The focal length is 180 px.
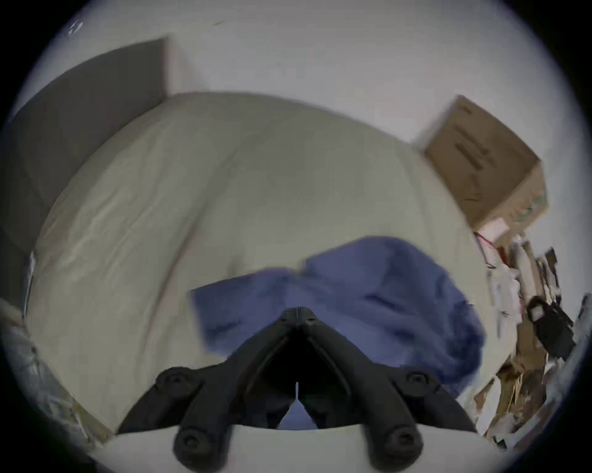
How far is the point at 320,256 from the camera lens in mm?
261

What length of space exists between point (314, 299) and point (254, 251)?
0.343 feet

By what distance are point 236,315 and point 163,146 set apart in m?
0.441

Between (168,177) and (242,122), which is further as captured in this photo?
(242,122)

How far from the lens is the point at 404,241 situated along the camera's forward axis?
309 mm

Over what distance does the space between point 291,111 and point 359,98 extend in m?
0.390

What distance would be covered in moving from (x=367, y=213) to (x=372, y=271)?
0.131m

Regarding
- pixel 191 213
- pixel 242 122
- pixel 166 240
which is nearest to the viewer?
pixel 166 240

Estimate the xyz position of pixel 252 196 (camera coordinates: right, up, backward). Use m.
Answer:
(-0.076, 0.071, -0.294)

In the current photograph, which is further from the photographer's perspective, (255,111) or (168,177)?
(255,111)

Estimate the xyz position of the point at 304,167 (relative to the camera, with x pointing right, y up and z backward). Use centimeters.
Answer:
(1.8, 15.9, -37.6)

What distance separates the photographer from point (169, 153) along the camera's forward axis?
311 mm

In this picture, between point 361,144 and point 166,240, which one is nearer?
point 166,240

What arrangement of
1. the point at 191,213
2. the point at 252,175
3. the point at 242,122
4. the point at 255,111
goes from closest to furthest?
the point at 191,213 → the point at 252,175 → the point at 242,122 → the point at 255,111

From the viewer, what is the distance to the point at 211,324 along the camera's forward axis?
176 mm

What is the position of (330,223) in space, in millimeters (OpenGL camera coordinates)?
(61, 25, -303)

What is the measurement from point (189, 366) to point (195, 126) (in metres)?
0.565

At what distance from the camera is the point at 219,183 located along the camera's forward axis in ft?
0.963

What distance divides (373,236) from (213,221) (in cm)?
27.8

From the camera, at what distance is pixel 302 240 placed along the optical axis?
27.0cm

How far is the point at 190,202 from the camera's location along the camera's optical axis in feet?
0.848

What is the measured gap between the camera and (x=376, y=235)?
314 millimetres

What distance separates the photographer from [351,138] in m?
0.554
